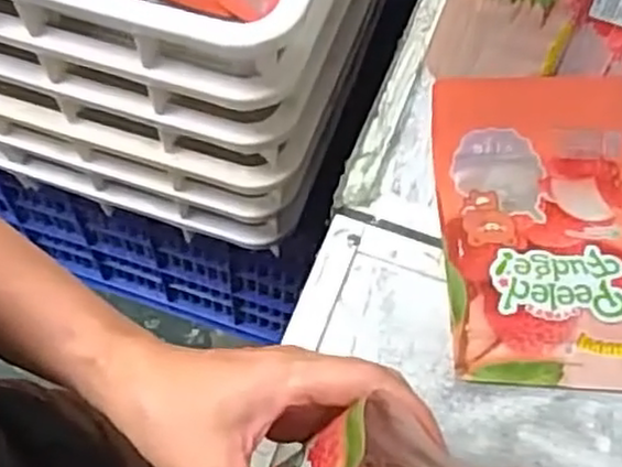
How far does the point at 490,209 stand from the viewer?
617 millimetres

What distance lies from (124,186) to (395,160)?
308 mm

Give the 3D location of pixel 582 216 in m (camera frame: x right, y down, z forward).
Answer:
(0.212, -0.014, 0.622)

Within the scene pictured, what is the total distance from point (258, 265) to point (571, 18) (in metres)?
0.56

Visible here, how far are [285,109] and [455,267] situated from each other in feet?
0.62

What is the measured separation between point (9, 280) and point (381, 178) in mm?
330

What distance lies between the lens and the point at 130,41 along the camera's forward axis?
1.949 ft

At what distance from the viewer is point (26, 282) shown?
0.39m

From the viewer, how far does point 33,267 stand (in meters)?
0.40

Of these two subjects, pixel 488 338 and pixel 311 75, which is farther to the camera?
pixel 311 75

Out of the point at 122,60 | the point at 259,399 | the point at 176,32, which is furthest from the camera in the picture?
the point at 122,60

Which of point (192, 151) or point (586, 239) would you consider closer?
point (586, 239)

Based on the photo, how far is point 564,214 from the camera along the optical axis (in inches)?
24.44

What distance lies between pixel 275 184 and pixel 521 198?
215 millimetres

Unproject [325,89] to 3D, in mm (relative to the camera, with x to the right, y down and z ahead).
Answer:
(13, -143, 758)

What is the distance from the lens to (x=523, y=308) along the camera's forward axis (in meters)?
0.57

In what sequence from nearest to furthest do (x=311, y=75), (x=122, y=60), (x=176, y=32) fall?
(x=176, y=32), (x=122, y=60), (x=311, y=75)

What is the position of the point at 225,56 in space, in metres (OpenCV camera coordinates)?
(-0.066, -0.136, 0.583)

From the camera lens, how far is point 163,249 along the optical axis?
3.493 feet

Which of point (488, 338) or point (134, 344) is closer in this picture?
point (134, 344)

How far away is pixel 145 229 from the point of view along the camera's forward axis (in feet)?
3.46

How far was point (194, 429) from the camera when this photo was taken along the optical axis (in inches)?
13.62

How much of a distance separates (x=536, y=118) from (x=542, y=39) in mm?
63
